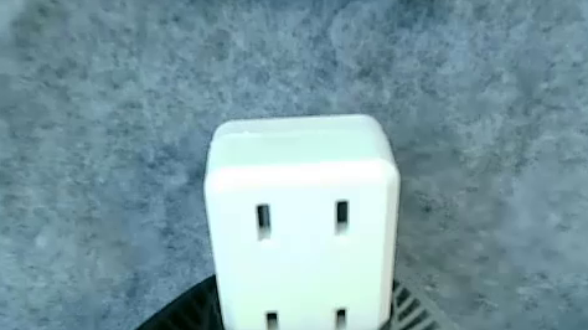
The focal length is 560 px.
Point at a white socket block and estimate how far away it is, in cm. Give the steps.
Location: (300, 189)
Opposite edges: (214, 256), (394, 248)
Span in the image = √((394 - 214)² + (256 - 248)²) = 180 px
Physical span ≈ 3.2 cm
Depth = focal length × physical span / span in the image = 560 × 3.2 / 180 = 10.0 cm
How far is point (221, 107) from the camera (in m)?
0.118
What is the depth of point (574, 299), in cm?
14.2
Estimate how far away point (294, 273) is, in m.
0.103
